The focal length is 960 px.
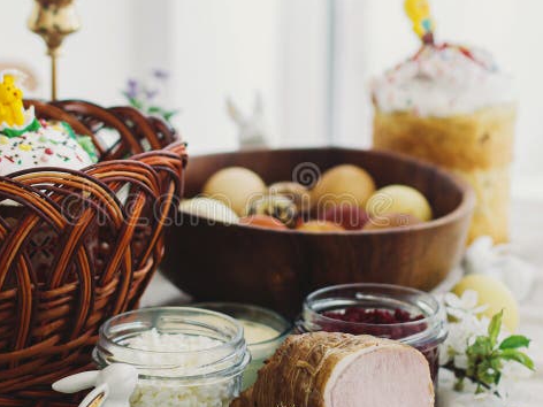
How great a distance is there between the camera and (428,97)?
1180mm

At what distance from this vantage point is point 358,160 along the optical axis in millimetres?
1224

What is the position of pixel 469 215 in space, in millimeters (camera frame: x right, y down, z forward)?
(207, 13, 1015)

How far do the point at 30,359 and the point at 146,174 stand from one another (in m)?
0.17

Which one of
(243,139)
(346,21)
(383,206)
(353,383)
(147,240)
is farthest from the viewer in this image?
(346,21)

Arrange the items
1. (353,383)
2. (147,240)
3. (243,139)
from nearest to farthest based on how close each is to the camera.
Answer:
(353,383), (147,240), (243,139)

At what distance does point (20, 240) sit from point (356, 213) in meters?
0.45

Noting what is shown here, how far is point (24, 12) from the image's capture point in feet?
5.27

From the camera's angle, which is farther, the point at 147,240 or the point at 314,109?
the point at 314,109

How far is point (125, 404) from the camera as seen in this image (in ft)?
2.27

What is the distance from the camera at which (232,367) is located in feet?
2.39

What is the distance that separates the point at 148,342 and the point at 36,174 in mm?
158

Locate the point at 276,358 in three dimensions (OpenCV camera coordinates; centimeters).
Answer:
(0, 11, 71)

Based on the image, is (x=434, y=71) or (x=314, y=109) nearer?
(x=434, y=71)

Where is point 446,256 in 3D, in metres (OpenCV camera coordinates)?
(0.18, 0.05, 0.98)

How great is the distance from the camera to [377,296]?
884 millimetres

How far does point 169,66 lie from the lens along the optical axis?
2185 millimetres

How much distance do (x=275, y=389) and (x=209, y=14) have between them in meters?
1.64

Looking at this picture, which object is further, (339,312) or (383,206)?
(383,206)

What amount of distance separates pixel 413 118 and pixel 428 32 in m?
0.11

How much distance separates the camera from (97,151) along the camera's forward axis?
0.96m

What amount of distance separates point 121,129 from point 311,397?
404mm

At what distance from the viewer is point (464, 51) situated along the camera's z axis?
120 cm
